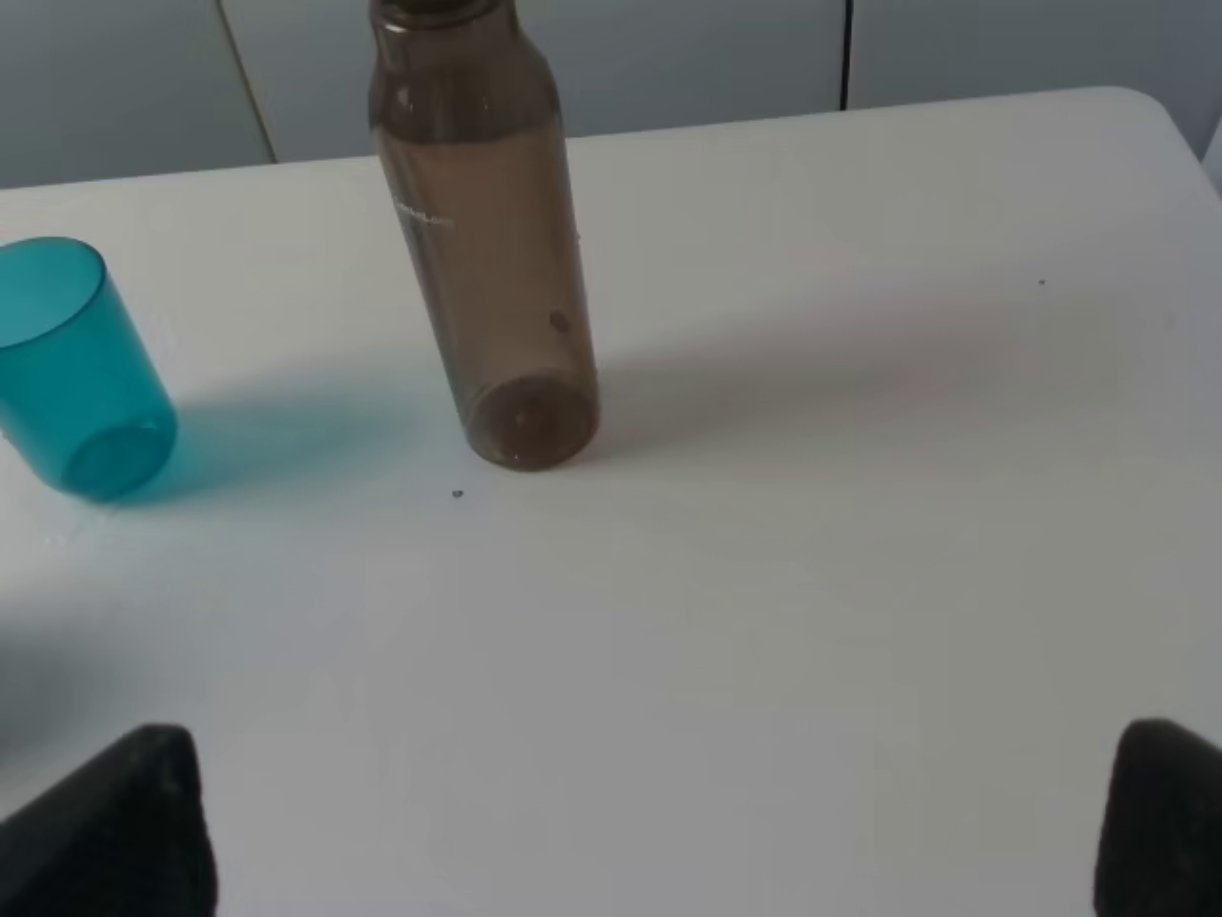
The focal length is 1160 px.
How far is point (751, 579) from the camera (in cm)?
44.4
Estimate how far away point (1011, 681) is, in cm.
41.0
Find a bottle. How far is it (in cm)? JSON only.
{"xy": [485, 249], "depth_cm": 40.0}
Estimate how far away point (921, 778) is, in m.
0.388
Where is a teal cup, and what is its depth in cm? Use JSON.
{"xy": [75, 373], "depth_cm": 45.5}
